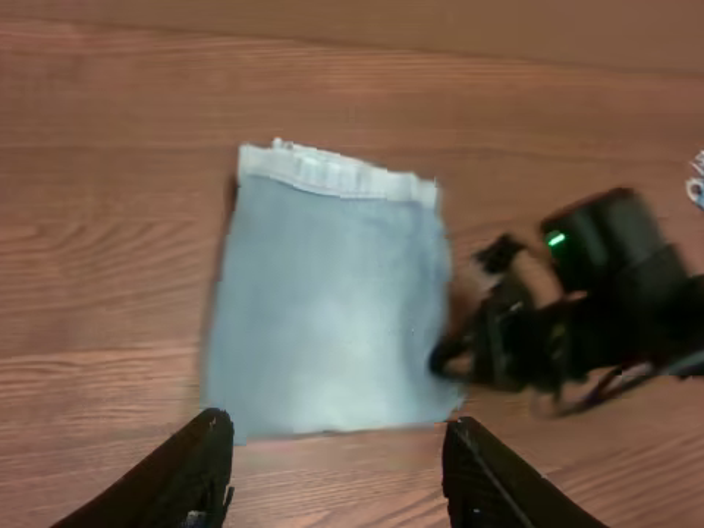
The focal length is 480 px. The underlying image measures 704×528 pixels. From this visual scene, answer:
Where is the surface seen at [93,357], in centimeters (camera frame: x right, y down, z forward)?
(-22.6, 8.1, 40.9)

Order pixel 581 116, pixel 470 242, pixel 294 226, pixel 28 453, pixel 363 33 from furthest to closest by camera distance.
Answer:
pixel 581 116 → pixel 363 33 → pixel 470 242 → pixel 294 226 → pixel 28 453

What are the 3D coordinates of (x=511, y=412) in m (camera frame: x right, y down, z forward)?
(0.165, 0.155, 0.496)

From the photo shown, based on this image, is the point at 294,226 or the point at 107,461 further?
the point at 294,226

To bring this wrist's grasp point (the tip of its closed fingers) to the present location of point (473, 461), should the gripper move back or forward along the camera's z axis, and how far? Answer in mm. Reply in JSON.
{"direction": "back", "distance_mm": 18}

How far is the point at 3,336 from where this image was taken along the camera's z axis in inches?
15.57

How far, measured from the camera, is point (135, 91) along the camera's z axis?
516 millimetres

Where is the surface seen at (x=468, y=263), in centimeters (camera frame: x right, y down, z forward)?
(13.4, -0.1, 55.0)

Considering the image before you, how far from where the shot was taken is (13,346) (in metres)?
0.395

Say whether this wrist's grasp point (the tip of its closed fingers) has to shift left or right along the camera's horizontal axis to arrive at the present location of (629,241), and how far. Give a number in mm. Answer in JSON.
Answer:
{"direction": "right", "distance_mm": 183}

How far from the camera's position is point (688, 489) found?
1.705ft

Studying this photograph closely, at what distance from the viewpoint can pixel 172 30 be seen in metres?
0.558

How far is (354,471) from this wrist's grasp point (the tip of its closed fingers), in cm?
37.2

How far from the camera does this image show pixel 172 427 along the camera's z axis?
40.6 cm

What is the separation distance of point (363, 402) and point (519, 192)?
0.339 metres

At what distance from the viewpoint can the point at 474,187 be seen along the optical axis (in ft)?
1.951

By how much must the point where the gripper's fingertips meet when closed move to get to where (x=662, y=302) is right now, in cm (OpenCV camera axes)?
(20.1, -0.9, 21.1)

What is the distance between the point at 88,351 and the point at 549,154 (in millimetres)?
597

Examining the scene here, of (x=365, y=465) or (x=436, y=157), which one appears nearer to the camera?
(x=365, y=465)

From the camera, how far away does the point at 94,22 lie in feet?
1.740

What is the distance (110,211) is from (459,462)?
1.514 feet

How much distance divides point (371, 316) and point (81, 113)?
1.209 feet

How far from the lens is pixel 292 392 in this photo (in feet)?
1.456

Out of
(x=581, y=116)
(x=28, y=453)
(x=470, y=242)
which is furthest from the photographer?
(x=581, y=116)

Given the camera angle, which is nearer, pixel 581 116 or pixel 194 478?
pixel 194 478

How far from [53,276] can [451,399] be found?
0.394m

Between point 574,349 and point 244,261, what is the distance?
300 mm
